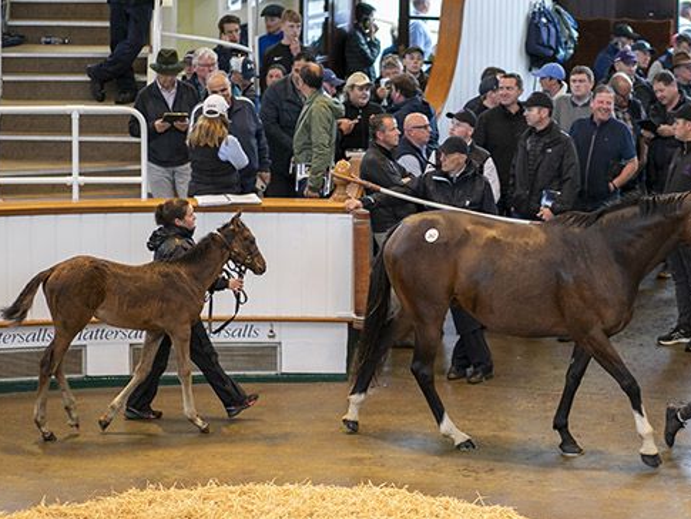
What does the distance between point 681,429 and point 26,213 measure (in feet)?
14.8

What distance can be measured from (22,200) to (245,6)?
726cm

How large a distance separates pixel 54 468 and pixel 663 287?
705 cm

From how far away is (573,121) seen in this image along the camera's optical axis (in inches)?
565

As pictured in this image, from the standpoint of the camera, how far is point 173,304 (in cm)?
1073

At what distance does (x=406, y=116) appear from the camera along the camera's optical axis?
1337 centimetres

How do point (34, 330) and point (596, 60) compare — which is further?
point (596, 60)

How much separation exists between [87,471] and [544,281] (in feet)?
9.55

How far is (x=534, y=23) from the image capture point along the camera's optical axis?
717 inches

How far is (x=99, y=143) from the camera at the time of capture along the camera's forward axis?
48.9ft

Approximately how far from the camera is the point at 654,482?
32.1 feet

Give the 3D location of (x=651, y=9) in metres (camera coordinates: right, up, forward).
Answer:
(4.07, 3.32, 23.20)

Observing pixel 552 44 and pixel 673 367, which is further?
pixel 552 44

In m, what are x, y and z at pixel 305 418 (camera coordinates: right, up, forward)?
(-0.26, -1.02, 11.20)

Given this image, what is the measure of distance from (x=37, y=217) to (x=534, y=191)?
369cm

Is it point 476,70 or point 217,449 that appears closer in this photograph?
point 217,449

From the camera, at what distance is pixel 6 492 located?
958 centimetres

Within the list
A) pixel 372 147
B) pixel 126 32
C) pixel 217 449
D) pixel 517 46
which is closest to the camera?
pixel 217 449

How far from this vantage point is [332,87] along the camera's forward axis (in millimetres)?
15353

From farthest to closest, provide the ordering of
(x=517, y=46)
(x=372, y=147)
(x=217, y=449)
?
(x=517, y=46), (x=372, y=147), (x=217, y=449)

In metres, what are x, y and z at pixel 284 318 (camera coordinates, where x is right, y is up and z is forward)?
(-0.42, -0.41, 12.08)

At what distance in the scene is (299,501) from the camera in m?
8.67

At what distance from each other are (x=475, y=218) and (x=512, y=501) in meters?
2.06
